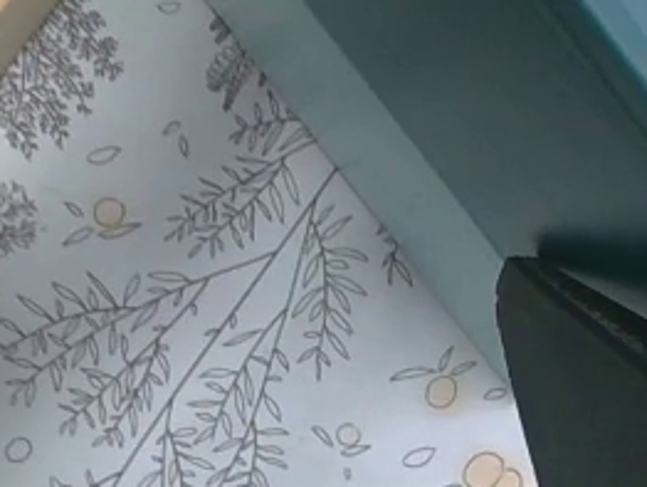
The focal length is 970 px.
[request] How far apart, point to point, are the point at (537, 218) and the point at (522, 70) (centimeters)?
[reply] about 3.6 centimeters
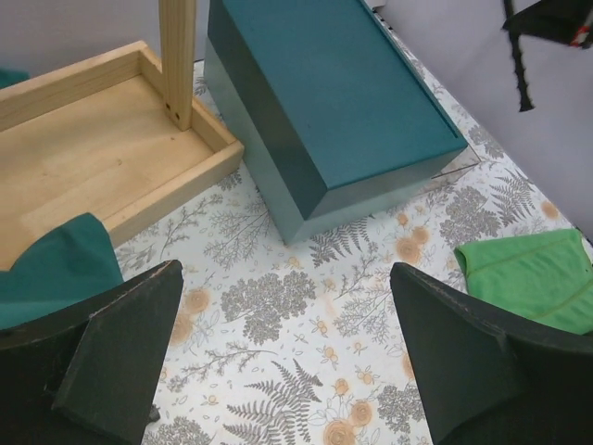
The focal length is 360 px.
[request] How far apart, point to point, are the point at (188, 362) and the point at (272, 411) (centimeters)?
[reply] about 11.4 centimeters
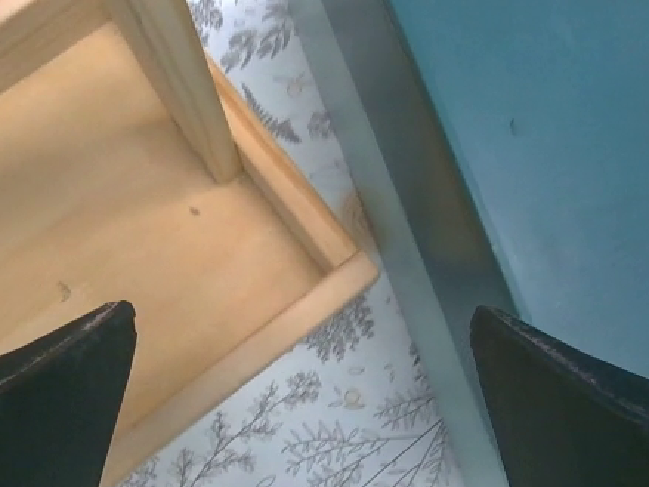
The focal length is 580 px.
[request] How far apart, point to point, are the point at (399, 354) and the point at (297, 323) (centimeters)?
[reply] about 7.8 centimeters
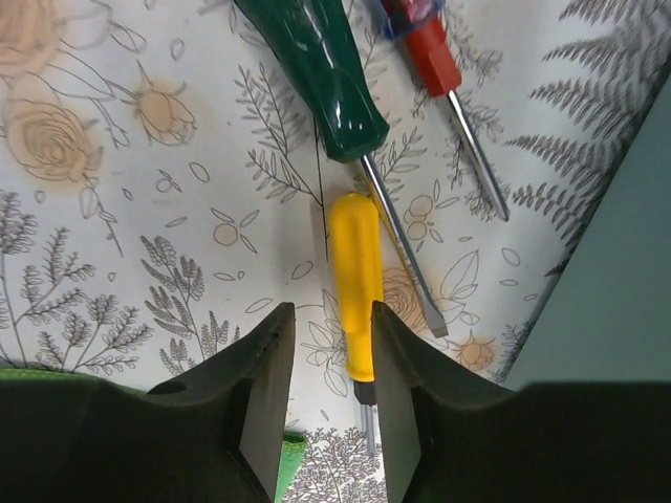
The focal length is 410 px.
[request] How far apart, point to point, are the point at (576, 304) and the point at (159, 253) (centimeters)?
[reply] about 16.8 centimeters
